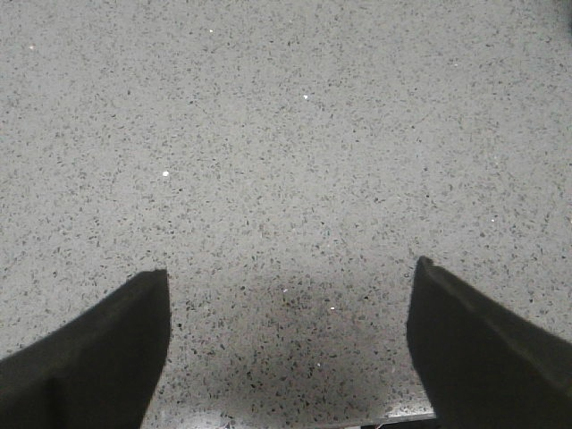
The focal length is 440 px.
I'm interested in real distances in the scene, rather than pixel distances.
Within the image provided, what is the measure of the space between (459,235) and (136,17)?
298mm

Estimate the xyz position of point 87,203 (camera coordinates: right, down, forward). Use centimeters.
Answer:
(-13.4, 0.6, 29.7)

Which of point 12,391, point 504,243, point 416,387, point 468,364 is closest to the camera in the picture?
point 12,391

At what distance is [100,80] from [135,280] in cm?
27.6

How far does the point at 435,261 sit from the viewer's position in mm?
265

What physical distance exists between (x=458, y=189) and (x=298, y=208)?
4.14 inches

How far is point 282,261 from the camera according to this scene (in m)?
0.276

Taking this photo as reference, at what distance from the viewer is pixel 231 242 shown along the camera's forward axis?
28.2cm

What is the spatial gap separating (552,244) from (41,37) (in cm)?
40.3

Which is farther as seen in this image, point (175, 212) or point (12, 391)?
point (175, 212)

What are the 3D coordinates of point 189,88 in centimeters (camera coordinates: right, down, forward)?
(-7.3, -8.0, 33.0)

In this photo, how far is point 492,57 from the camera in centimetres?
32.8

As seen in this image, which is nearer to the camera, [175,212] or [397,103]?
[175,212]

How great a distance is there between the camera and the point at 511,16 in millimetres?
343

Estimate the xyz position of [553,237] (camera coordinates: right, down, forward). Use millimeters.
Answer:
(165, 26, 274)

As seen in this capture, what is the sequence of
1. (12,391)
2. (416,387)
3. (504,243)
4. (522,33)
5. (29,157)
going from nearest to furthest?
1. (12,391)
2. (416,387)
3. (504,243)
4. (29,157)
5. (522,33)

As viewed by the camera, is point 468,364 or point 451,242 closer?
point 468,364

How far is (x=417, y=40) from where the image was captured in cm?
33.7

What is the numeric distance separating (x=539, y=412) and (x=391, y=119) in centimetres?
26.2

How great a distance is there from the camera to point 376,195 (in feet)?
0.952

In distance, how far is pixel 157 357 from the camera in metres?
0.105

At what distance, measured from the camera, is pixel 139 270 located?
0.882ft

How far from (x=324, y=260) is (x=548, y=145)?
17.2cm
